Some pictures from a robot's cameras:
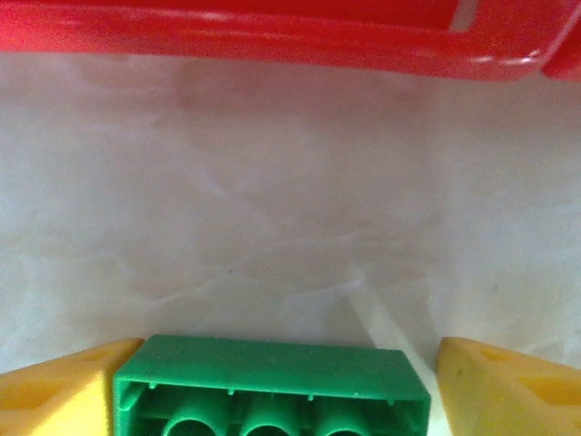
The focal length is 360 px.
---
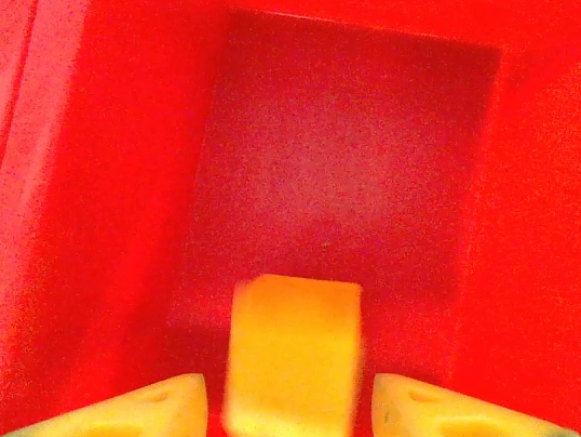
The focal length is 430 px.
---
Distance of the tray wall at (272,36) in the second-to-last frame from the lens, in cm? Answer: 5.6
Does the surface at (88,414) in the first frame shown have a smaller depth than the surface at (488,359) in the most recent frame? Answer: Yes.
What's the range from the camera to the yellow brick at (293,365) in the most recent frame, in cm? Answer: 9.8
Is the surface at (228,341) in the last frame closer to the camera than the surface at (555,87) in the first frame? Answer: No.
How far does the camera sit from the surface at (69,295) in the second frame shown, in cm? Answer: 8.6
